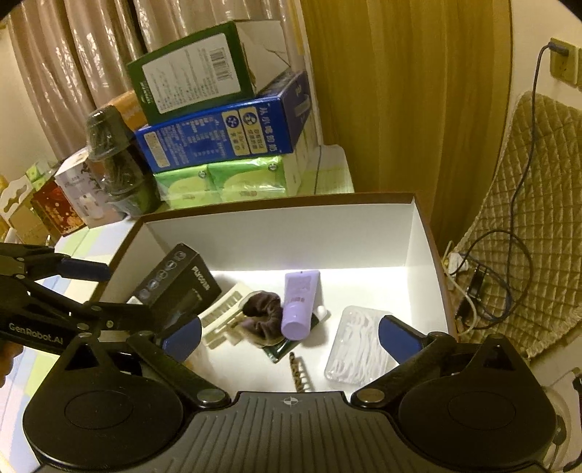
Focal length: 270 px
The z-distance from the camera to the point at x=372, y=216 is 272 millimeters.
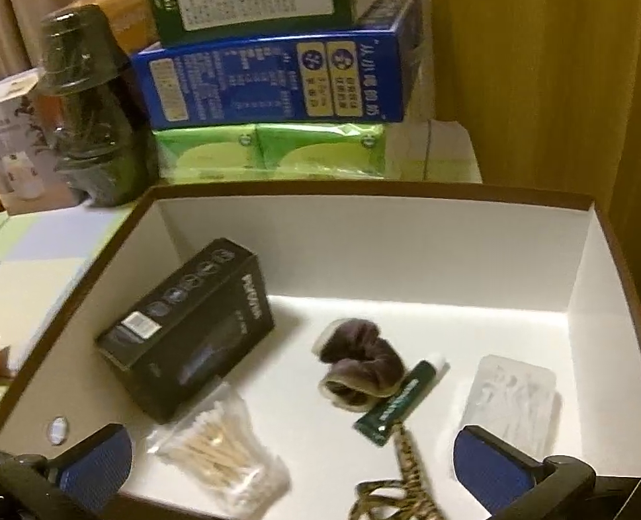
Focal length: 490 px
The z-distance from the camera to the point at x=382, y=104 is 438 millimeters.
